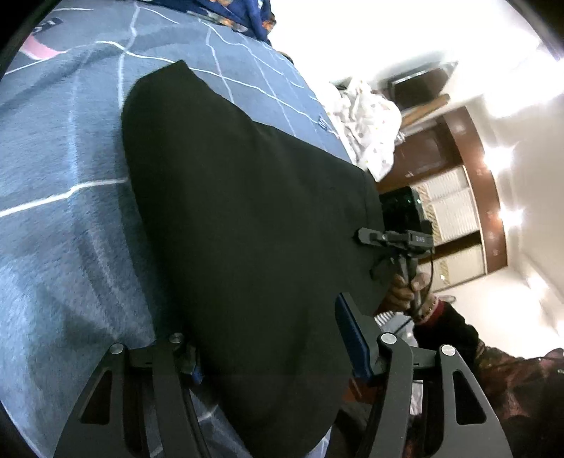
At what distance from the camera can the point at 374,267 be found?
238mm

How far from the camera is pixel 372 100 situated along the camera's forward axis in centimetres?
87.9

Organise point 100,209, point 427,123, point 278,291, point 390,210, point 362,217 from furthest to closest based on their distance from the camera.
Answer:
1. point 427,123
2. point 390,210
3. point 362,217
4. point 278,291
5. point 100,209

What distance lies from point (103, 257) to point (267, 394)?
10.3cm

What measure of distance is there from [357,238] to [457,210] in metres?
3.820

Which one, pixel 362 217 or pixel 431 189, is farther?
pixel 431 189

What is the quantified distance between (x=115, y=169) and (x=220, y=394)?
12.6 cm

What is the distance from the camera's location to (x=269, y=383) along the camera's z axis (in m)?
0.094

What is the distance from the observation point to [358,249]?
0.223 meters

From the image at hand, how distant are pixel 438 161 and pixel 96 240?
157.06 inches

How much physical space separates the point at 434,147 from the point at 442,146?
0.536 feet

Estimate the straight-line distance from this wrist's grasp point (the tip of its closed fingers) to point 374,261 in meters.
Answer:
0.158

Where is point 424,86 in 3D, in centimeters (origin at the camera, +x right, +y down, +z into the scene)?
(99.2, -106.3, 97.6)

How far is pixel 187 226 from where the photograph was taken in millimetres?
86

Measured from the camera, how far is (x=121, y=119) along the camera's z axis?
0.289ft

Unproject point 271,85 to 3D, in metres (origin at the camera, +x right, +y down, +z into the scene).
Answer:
(-0.018, -0.257, 0.297)

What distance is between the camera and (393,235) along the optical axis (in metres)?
0.242

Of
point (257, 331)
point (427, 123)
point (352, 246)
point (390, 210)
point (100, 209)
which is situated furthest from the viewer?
point (427, 123)

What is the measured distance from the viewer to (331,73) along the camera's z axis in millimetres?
813

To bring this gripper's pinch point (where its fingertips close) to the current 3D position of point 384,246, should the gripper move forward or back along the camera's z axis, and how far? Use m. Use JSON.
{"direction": "forward", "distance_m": 0.119}

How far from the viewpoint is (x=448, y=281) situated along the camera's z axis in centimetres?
308.8

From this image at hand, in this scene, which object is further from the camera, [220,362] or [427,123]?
[427,123]

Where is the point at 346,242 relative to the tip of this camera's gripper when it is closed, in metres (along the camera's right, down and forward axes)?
(0.063, -0.031, 0.077)

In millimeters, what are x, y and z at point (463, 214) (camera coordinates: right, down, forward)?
(3034, -405, 2681)

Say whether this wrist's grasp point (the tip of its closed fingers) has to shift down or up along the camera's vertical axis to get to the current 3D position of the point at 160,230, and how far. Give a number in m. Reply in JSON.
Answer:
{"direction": "up", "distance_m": 0.038}

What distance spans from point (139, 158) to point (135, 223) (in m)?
0.032

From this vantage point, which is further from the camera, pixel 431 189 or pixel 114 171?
pixel 431 189
